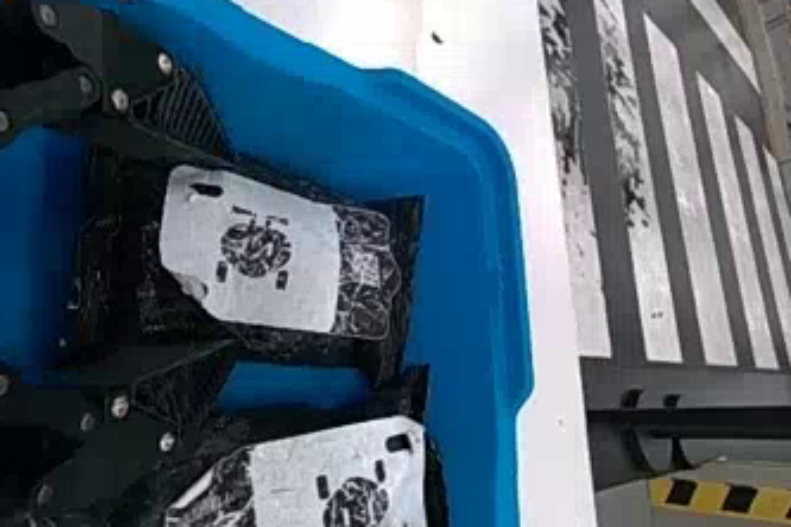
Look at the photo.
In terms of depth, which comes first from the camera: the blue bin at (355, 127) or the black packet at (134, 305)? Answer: The closer one is the black packet.
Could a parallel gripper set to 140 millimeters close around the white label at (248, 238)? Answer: Yep
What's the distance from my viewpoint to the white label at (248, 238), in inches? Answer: Depth: 7.1 inches.
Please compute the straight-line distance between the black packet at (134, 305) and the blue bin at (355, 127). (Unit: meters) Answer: Just about 0.102 meters.
